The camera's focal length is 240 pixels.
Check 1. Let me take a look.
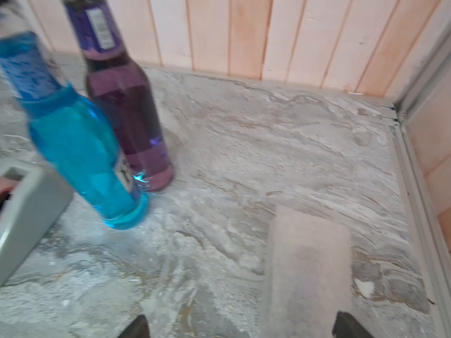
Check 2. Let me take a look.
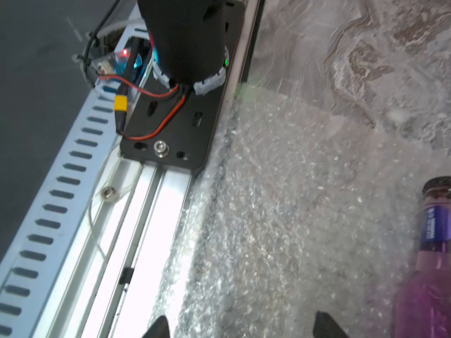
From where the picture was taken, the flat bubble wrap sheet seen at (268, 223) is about 0.185 meters away.
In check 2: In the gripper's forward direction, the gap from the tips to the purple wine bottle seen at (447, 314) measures 0.032 meters.
